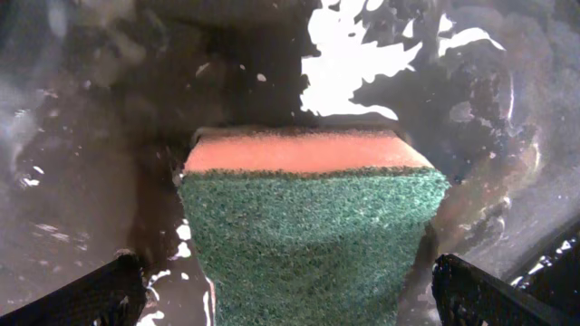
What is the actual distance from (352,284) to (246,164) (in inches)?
1.78

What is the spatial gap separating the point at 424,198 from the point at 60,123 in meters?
0.10

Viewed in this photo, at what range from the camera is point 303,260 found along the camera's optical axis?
0.248ft

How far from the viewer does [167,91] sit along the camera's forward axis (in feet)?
0.25

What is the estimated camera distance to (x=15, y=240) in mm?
89

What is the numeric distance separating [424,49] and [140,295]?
11.0cm

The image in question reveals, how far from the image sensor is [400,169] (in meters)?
0.07

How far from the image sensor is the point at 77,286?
68 mm

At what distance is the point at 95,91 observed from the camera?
0.08 m

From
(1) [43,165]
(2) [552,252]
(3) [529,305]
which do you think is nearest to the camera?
(3) [529,305]

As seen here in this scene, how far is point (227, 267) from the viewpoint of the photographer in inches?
2.99

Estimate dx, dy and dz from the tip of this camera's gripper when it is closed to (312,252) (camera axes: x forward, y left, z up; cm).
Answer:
(-2.1, -0.6, 1.1)

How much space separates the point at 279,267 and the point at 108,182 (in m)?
0.06

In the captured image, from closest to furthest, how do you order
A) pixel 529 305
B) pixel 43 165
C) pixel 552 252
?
pixel 529 305, pixel 43 165, pixel 552 252

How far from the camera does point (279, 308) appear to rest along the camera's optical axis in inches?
3.34

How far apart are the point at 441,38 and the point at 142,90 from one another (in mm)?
79

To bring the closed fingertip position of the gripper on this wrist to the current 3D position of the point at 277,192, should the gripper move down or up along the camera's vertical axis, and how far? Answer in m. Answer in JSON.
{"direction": "up", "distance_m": 0.027}

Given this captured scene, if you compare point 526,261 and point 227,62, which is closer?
point 227,62

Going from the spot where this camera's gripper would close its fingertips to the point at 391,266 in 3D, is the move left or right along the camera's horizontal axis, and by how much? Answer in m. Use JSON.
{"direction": "right", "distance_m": 0.028}

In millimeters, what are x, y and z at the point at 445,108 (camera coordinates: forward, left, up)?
(83, -44, 16)

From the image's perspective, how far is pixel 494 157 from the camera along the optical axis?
89 mm

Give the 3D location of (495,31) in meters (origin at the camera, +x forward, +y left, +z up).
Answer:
(0.076, -0.054, 0.035)

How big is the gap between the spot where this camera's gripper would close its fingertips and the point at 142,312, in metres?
0.05

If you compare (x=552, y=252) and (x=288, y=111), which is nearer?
(x=288, y=111)

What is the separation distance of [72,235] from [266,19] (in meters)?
0.09

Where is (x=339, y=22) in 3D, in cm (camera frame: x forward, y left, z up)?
(7.3, -1.2, 3.5)
